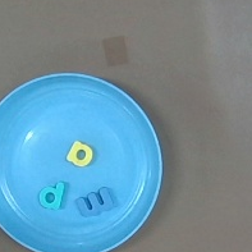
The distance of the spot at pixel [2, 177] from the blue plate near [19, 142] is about 4 centimeters.
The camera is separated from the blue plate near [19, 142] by 55 centimeters.
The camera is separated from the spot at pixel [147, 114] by 55 centimeters.
